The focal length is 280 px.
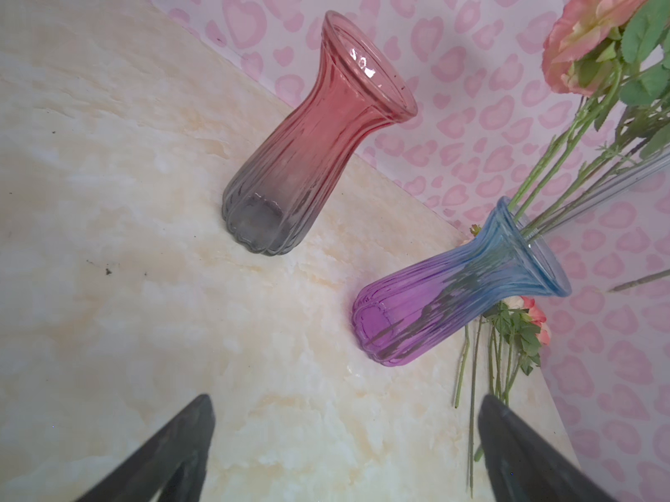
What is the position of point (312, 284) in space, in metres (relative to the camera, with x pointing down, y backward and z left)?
(0.041, -0.365, 0.028)

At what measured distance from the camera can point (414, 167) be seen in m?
0.700

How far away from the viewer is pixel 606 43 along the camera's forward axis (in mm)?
208

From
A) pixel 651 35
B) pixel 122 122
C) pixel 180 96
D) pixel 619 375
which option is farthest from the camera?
pixel 619 375

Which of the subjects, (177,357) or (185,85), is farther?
(185,85)

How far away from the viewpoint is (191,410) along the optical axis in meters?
0.086

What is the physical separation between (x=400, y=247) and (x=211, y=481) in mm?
438

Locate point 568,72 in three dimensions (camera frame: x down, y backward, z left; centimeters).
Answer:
(-14.0, -22.9, -19.6)

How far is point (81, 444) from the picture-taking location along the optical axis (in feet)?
0.595

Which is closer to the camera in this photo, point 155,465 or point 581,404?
point 155,465

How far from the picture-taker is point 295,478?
0.244 metres

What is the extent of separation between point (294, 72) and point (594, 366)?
3.008 feet

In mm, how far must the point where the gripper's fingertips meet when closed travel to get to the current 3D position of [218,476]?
183

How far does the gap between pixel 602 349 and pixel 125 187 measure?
0.962 meters

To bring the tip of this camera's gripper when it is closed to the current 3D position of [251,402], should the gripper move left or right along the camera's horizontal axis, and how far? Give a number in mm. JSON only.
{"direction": "left", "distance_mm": 76}

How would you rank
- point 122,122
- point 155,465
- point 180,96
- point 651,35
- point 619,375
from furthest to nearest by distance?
point 619,375 > point 180,96 > point 122,122 > point 651,35 > point 155,465

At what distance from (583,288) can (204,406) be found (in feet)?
3.094

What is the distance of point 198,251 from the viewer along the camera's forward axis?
0.959ft

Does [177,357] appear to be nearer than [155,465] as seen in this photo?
No

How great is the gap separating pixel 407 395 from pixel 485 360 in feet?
0.869

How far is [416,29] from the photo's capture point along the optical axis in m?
0.498

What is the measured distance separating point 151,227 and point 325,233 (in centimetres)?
22.5

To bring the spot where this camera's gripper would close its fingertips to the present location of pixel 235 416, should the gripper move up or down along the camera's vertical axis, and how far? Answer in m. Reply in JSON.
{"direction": "down", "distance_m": 0.079}

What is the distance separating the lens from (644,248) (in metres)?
0.651

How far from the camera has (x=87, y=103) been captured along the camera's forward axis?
0.977 feet

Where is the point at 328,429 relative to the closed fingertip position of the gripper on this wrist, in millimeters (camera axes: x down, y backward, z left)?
(117, -189, 8)

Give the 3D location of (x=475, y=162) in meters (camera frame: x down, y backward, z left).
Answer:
(-0.207, -0.691, -0.351)
